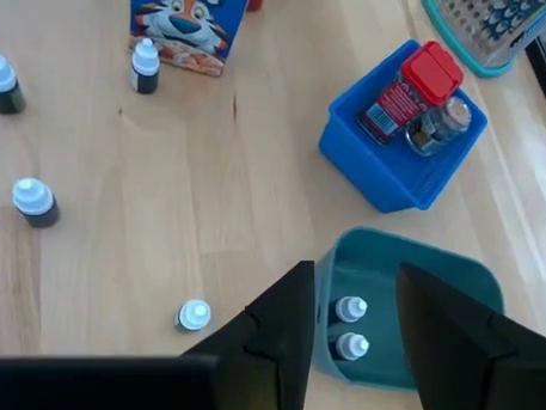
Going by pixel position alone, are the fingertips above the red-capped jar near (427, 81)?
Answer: No.
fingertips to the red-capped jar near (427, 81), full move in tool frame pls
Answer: 0.075 m right, then 0.045 m up, then 0.245 m forward.
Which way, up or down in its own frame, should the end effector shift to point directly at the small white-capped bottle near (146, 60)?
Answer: Up.
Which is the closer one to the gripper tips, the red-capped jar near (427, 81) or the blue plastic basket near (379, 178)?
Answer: blue plastic basket
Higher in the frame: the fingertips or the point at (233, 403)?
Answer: The fingertips.
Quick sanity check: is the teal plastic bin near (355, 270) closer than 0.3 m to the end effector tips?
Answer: Yes.
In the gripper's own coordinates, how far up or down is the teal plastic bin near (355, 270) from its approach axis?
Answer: 0.101 m down.
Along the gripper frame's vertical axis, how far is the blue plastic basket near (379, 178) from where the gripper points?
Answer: 0.029 m down.
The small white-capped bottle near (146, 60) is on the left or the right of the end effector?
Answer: left
